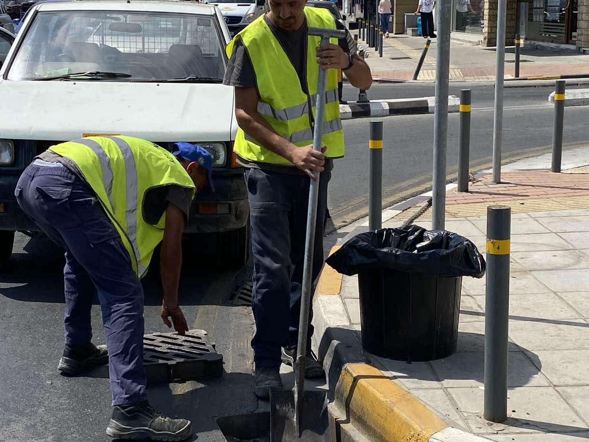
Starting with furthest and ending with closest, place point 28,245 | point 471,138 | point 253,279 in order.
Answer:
point 471,138, point 28,245, point 253,279

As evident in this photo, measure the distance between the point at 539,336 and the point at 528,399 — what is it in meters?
0.84

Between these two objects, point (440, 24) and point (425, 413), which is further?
point (440, 24)

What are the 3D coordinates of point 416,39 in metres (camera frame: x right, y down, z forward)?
(4.53, -6.73, 34.46)

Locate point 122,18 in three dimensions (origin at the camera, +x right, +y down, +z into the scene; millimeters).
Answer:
(-1349, -1586, 7260)

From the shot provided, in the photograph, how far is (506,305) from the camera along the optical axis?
380 centimetres

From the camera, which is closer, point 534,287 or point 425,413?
point 425,413

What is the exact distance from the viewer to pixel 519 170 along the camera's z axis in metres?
9.89

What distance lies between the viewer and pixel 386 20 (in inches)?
1385

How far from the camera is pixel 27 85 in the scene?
21.9 ft

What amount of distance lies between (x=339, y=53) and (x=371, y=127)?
1.88 metres

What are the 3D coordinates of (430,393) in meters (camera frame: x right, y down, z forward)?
(0.61, 0.77, 4.21)

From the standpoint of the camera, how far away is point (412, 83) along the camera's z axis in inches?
771

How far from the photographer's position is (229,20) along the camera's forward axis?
2944 centimetres

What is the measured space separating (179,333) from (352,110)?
9.87 m

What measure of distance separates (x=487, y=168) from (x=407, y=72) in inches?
464

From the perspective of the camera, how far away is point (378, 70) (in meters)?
22.2

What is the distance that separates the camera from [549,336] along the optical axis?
4902 millimetres

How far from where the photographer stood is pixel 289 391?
14.5 feet

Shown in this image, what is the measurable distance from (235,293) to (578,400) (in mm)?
2726

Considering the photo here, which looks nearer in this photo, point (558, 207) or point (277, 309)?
point (277, 309)

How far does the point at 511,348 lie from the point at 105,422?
6.65ft

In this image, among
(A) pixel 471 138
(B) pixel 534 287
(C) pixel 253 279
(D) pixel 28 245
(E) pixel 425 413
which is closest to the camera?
(E) pixel 425 413
